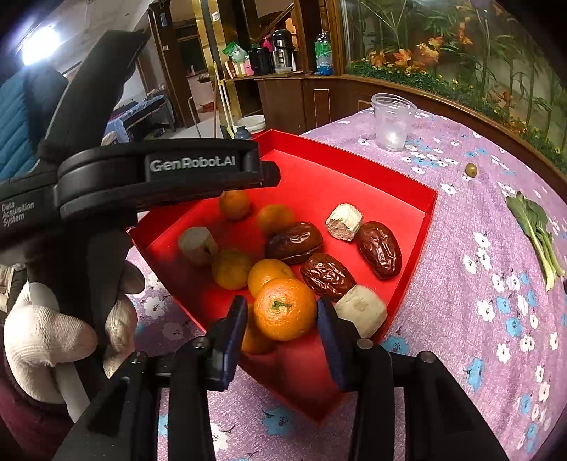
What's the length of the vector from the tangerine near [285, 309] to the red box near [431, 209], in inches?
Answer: Approximately 6.9in.
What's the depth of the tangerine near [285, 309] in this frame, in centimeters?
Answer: Approximately 11.0cm.
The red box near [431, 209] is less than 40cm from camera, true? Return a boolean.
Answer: true
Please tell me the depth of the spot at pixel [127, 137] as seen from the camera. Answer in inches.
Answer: Around 91.9in.
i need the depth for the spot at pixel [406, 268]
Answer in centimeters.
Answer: Looks like 16.0cm.
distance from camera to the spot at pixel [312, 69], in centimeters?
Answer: Approximately 112.0cm.
